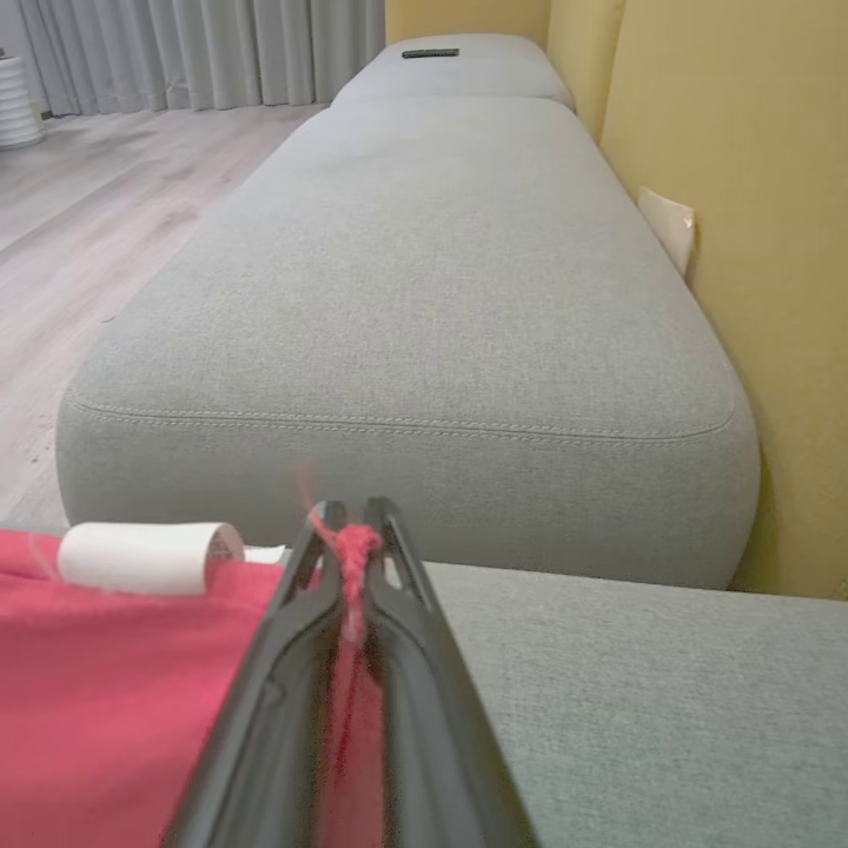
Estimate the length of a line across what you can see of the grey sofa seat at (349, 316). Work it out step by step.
True size ≈ 50.7 cm
Edge pixels: (136, 296), (723, 352)
Apparent size = √((723 − 136)² + (352 − 296)²) = 590 px
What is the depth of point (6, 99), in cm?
260.9
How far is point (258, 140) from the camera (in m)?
2.50
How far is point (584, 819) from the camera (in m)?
0.18
